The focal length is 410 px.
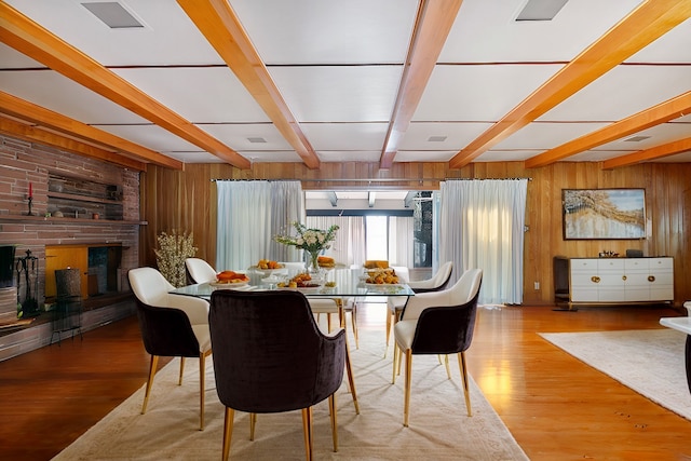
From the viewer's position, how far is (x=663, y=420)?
8.21 feet

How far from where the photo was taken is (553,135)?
15.3 ft

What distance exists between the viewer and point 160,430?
236cm

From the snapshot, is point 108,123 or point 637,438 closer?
point 637,438

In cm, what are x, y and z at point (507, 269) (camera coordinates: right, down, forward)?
(244, 58, 620)

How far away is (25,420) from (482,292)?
5.45 metres

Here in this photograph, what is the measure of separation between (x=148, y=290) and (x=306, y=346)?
57.3 inches

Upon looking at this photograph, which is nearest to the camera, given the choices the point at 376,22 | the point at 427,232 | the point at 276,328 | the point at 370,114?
the point at 276,328

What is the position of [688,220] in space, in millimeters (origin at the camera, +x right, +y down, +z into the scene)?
(5229, -148, 6297)

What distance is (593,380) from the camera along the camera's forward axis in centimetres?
316

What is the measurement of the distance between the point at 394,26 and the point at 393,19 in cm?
7

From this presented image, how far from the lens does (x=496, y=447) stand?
2178 mm

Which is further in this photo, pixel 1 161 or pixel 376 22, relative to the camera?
pixel 1 161

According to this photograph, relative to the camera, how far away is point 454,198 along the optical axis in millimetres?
6281

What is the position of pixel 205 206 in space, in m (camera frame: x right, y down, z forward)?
(-2.14, -0.36, 6.33)

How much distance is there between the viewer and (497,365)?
3504 millimetres

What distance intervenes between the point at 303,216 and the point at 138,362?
3.33 metres

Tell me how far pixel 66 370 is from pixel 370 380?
98.5 inches

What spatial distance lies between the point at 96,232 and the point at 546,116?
5.42 meters

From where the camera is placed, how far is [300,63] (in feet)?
8.69

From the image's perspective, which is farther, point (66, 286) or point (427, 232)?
point (427, 232)

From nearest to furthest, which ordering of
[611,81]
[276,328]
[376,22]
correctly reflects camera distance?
[276,328] → [376,22] → [611,81]

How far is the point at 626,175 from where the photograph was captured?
6.30 metres
